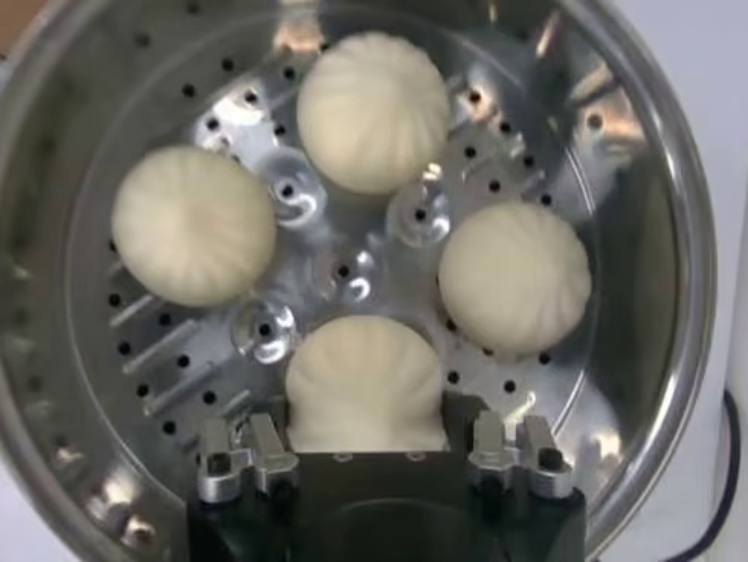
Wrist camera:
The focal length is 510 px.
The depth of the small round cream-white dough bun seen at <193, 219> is 22 centimeters.
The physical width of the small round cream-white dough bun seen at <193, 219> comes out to 7 centimeters.
